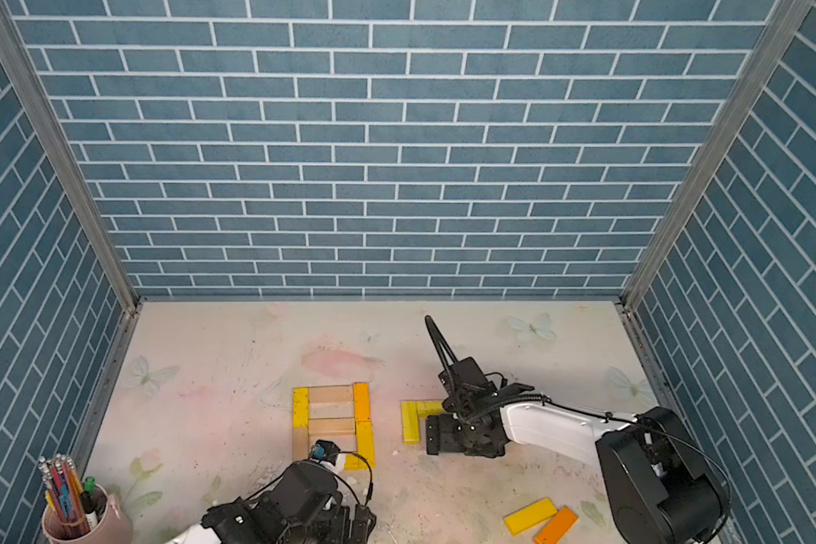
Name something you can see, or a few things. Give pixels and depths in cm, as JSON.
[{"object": "yellow block", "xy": [365, 436], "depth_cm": 99.4}, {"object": "tan wooden block", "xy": [299, 436], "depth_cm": 99.6}, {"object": "tan wooden block diagonal", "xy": [316, 424], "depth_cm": 101.2}, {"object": "tan wooden block", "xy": [318, 394], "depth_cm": 105.6}, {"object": "yellow block", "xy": [301, 397], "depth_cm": 104.7}, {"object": "pen holder cup with pens", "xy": [88, 523], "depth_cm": 80.8}]
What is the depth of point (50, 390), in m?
0.96
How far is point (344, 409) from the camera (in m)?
1.04
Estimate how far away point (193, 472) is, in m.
0.96
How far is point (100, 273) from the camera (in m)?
1.16
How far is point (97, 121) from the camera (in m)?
0.94
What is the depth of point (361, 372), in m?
1.11
